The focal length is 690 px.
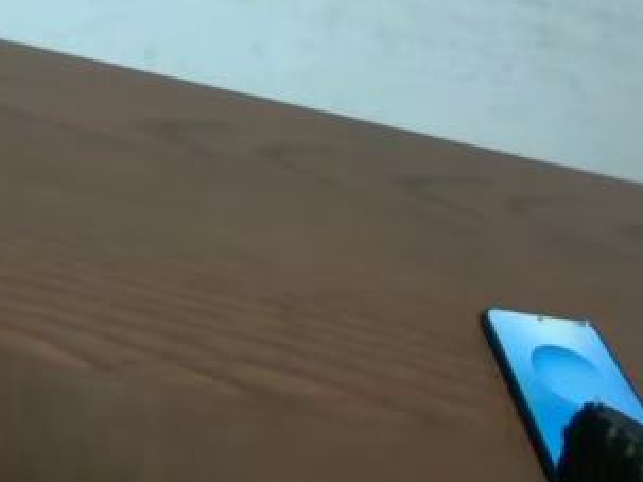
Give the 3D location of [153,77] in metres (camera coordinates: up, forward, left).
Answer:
(0.143, 0.586, 0.147)

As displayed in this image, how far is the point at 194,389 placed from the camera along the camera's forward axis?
320 mm

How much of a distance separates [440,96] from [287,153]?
173 mm

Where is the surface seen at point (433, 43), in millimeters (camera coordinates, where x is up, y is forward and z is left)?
(172, 601, -96)

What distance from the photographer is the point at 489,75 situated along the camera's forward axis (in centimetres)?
62.3

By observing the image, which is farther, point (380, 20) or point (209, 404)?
point (380, 20)

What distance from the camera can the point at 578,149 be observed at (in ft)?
2.21

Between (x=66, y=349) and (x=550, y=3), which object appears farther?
(x=550, y=3)

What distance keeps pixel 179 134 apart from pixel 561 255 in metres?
0.30

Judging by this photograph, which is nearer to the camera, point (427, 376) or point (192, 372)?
point (192, 372)

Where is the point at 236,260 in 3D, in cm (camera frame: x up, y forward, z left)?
(-1.1, 41.0, 5.1)

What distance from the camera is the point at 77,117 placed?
1.615ft

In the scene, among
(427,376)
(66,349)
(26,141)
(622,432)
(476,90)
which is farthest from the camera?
(476,90)

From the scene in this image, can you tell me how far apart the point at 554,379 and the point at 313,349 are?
5.30 inches

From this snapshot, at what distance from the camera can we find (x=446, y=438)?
1.133 feet

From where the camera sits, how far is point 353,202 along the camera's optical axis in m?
0.51

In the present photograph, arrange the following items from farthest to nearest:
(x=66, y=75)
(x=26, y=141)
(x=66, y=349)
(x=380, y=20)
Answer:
(x=380, y=20), (x=66, y=75), (x=26, y=141), (x=66, y=349)

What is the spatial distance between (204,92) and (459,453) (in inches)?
14.91

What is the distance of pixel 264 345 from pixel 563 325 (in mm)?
193

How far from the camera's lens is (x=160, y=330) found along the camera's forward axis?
1.127 feet

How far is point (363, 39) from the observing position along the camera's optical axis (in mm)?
594

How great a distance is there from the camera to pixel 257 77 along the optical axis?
0.60 m

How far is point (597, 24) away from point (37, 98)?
1.543ft
